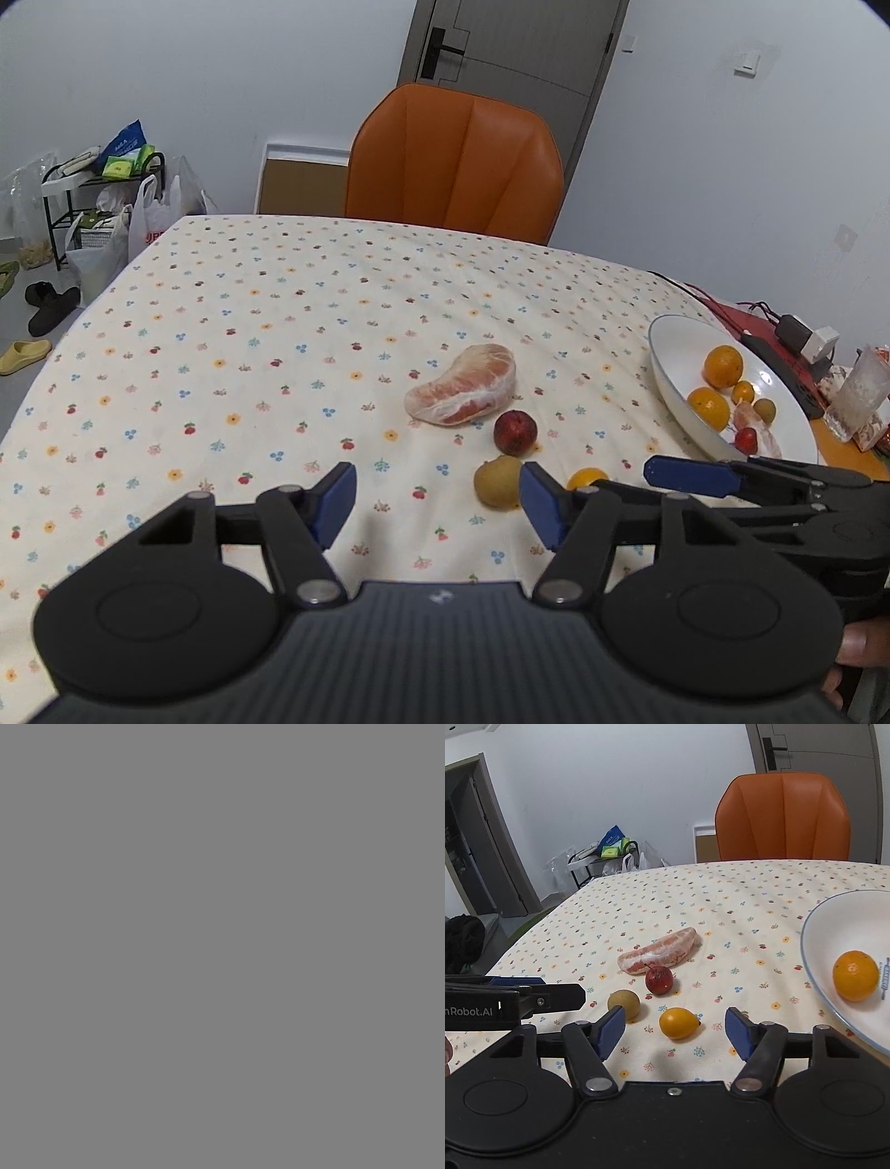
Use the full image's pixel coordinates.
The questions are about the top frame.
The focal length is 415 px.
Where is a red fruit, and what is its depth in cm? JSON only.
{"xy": [514, 434], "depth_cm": 22.7}
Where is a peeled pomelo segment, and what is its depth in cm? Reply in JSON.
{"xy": [462, 384], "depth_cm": 24.8}
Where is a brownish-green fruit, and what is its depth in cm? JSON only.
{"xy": [497, 482], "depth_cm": 19.5}
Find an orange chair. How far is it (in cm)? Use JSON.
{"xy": [454, 157], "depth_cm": 87.5}
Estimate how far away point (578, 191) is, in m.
1.722
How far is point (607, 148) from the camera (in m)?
1.483
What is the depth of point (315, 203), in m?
1.556
